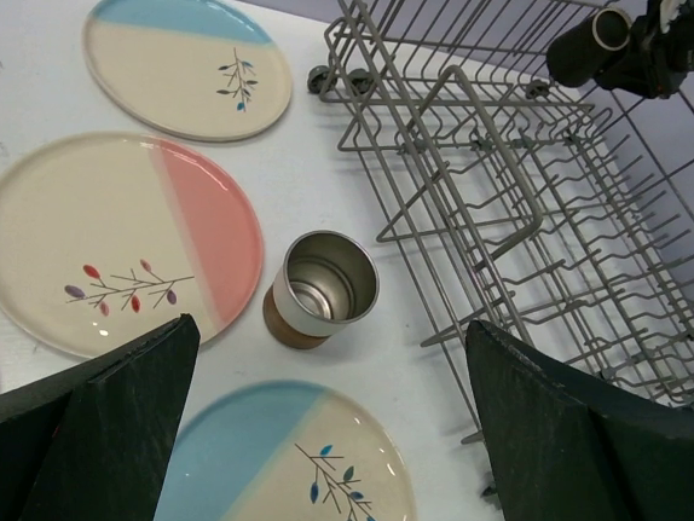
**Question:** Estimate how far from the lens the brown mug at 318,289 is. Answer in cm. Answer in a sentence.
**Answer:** The distance between the lens and the brown mug at 318,289 is 42.9 centimetres.

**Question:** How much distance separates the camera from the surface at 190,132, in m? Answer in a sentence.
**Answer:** The z-distance from the camera to the surface at 190,132 is 0.457 metres.

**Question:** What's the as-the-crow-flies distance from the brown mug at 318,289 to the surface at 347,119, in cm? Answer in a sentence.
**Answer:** The segment joining the brown mug at 318,289 and the surface at 347,119 has a length of 24.0 centimetres.

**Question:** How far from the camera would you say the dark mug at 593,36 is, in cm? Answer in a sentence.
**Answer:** Relative to the camera, the dark mug at 593,36 sits at a depth of 53.5 centimetres.

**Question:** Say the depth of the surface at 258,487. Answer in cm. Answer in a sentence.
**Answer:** From where the picture was taken, the surface at 258,487 is about 33.9 centimetres away.

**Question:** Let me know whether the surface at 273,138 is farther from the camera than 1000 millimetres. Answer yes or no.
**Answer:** No

